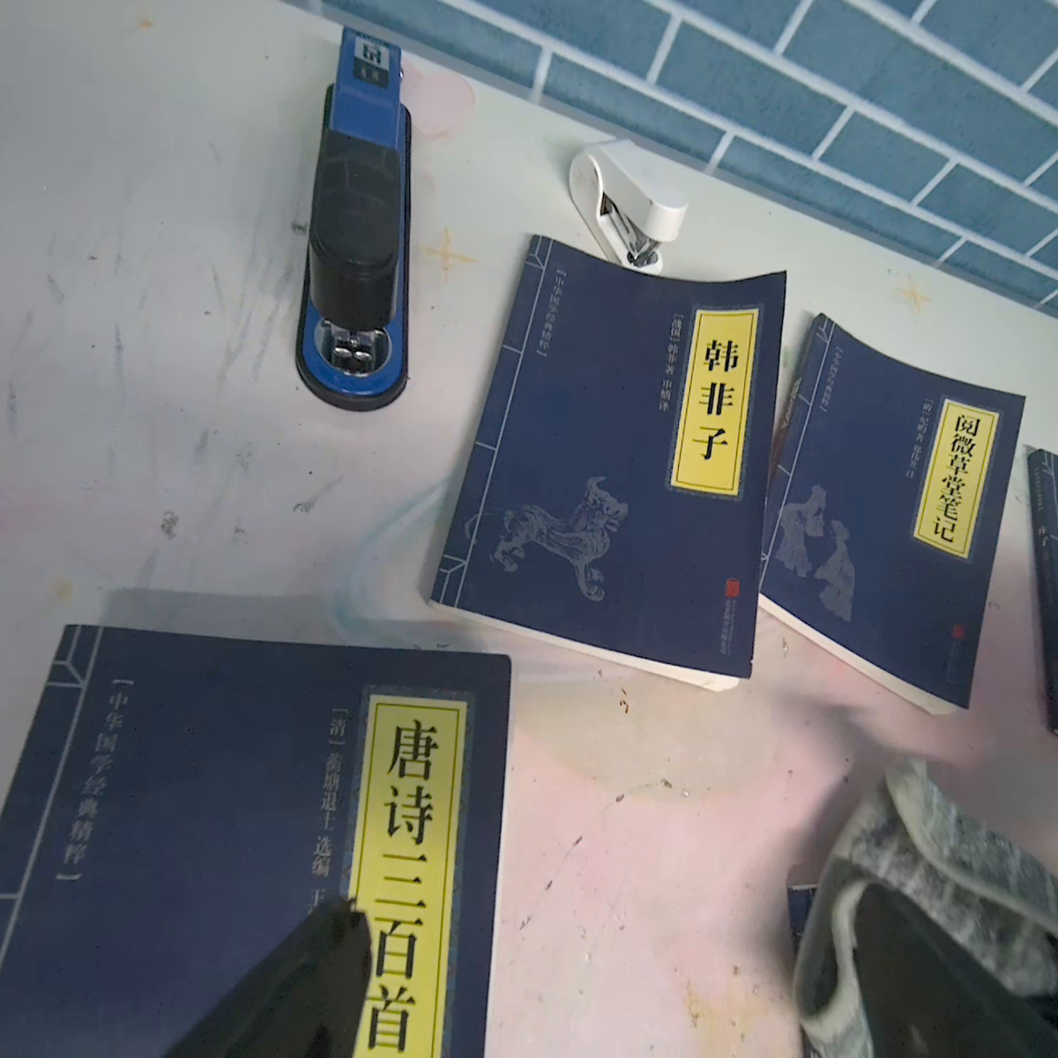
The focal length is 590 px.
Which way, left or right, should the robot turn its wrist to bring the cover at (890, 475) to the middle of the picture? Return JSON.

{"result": "right"}

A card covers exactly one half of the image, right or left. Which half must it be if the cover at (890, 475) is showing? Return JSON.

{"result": "left"}

